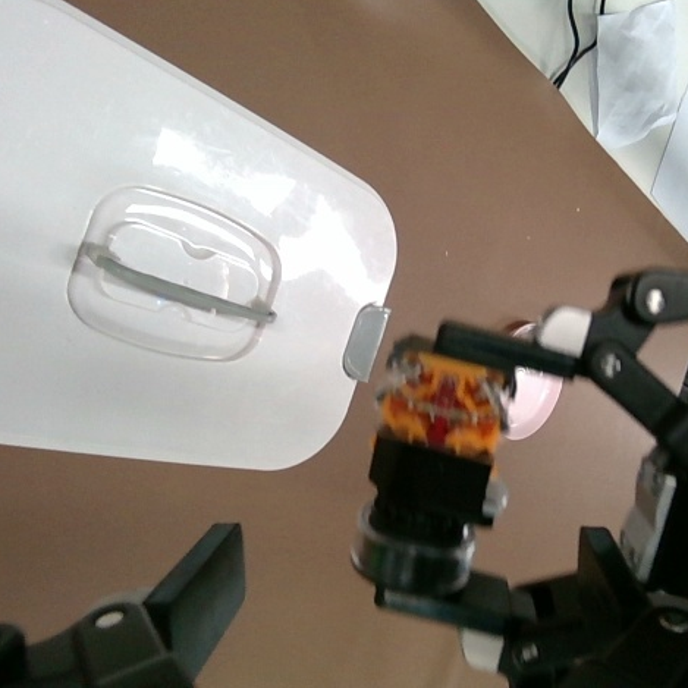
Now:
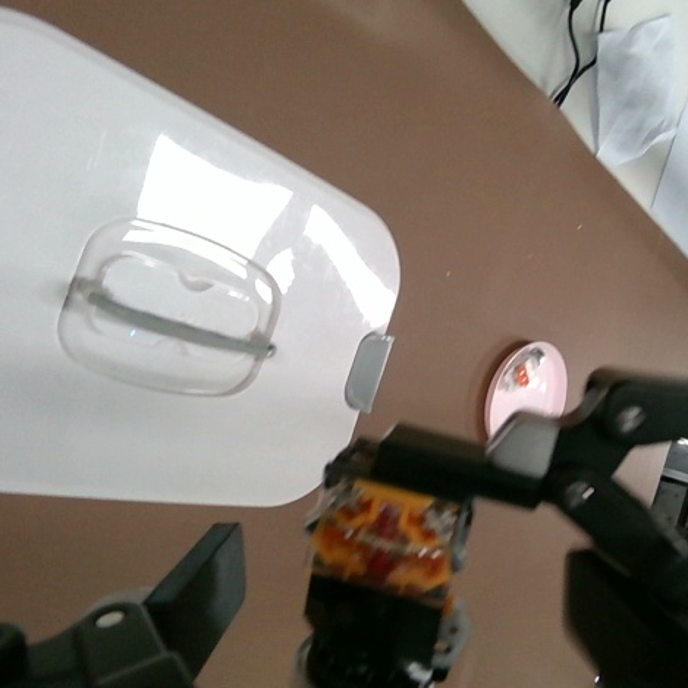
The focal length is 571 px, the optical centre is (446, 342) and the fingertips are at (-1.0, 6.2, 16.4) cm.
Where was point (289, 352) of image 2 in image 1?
[289, 320]
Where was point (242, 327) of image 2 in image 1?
[244, 295]
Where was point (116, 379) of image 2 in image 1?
[122, 341]
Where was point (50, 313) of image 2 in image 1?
[60, 275]
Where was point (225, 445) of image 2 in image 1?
[228, 408]
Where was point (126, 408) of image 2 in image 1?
[132, 369]
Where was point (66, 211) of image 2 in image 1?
[75, 178]
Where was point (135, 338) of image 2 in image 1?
[141, 302]
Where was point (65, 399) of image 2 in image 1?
[74, 359]
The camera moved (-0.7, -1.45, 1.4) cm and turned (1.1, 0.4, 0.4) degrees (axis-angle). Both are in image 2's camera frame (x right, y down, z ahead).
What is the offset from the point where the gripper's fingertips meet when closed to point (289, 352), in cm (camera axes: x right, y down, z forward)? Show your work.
In image 1: (289, 320)
Lens distortion: small
Without the rotation = (289, 320) rotated by (-1.1, -0.4, -0.4) degrees = (285, 332)
Shift in y = 332 - 352 = -20 px
Pixels from centre = 332 - 342 = -10 px
Depth = (focal length * move down - pixels from centre * move ahead) / shift = (571 * (-1.45) - (-10) * 1.4) / (-20) = (-827.95 - (-14)) / (-20) = -813.95 / (-20) = 40.7 cm
Right of the camera = (x - centre x) * depth / focal length = (289 - 446) * 40.7 / 571 = -11.2 cm
Down from the camera = (y - centre y) * depth / focal length = (352 - 342) * 40.7 / 571 = 0.7 cm
Offset = (right, down, depth) - fingertips = (-11.2, 0.7, 40.7) - (-1.0, 6.2, 16.4) = (-10.2, -5.5, 24.3) cm
Between the fingers? no
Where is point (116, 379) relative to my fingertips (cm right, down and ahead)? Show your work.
In image 1: (122, 341)
Lens distortion: small
Without the rotation = (122, 341) rotated by (-1.1, -0.4, -0.4) degrees = (117, 354)
Shift in y = 354 - 379 = -25 px
Pixels from centre = 354 - 342 = 12 px
Depth = (focal length * move down - pixels from centre * move ahead) / shift = (571 * (-1.45) - 12 * 1.4) / (-25) = (-827.95 - 16.8) / (-25) = -844.75 / (-25) = 33.8 cm
Right of the camera ≈ -19.7 cm
Down from the camera ≈ 2.2 cm
Offset = (right, down, depth) - fingertips = (-19.7, 2.2, 33.8) - (-1.0, 6.2, 16.4) = (-18.7, -4.0, 17.4) cm
Between the fingers? no
